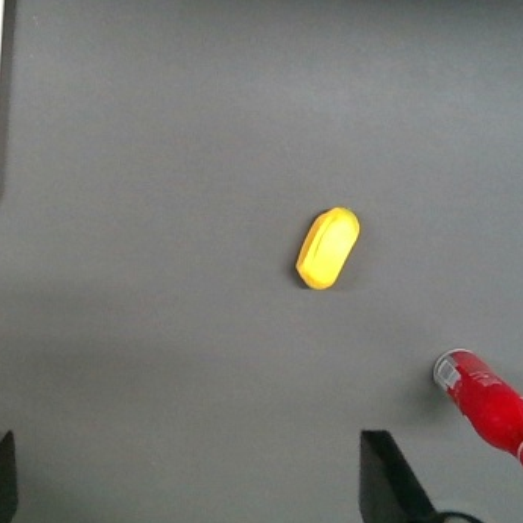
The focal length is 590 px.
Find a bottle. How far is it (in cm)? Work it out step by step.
Location: (502, 416)
Opposite edges: (480, 436), (520, 397)
Span in the image = sqrt((520 - 480)^2 + (436 - 397)^2) = 56 px
Actual span: about 4.9 cm
Distance = focal length * actual span / span in the image = 590 * 4.9 / 56 = 51.6 cm
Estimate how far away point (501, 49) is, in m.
0.573
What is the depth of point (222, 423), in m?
0.637
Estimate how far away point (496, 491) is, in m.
0.656
